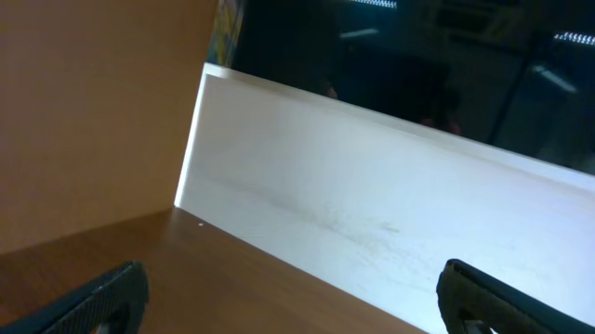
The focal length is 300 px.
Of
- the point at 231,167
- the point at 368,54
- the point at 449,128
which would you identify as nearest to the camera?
the point at 449,128

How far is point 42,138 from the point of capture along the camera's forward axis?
45.9 centimetres

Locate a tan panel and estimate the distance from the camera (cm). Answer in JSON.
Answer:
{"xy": [84, 110], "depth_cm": 50.2}

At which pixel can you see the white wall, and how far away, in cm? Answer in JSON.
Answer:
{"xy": [373, 213], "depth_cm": 62.8}

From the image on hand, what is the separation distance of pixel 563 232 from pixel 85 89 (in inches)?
33.18

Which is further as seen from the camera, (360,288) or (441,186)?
(360,288)

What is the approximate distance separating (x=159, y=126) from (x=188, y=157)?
139mm

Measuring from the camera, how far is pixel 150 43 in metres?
0.570

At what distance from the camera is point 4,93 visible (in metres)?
0.399

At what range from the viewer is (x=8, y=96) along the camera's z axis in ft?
1.328

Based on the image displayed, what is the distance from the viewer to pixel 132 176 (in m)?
0.645

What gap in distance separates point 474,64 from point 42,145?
788 millimetres

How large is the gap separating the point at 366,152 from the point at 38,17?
56.5cm

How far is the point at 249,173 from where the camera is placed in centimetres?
72.6

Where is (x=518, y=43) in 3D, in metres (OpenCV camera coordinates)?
(0.425, -0.243, 0.579)

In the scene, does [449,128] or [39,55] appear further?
[449,128]

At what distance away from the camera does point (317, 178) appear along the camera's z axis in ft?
2.186

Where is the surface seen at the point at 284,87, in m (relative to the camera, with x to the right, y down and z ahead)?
(-0.032, -0.181, 0.679)

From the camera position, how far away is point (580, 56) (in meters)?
0.548
